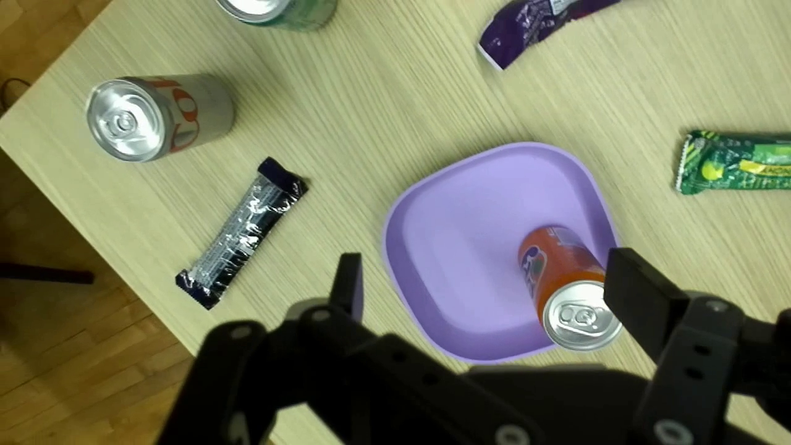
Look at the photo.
Which horizontal direction in the camera image points from the silver can @ (157,115) toward the orange can @ (561,267): left or right?

right

Printing this photo line by line beginning at the top, would the silver can @ (157,115) start printing later than the orange can @ (561,267)?

no

Slicing the image top to bottom at a point between the silver can @ (157,115) and the orange can @ (561,267), would the orange can @ (561,267) be in the left or right half?

right

Once the picture is rotated 180 degrees, which would have the smaller top-origin y pixel value, the orange can @ (561,267) or the silver can @ (157,115)?

the orange can

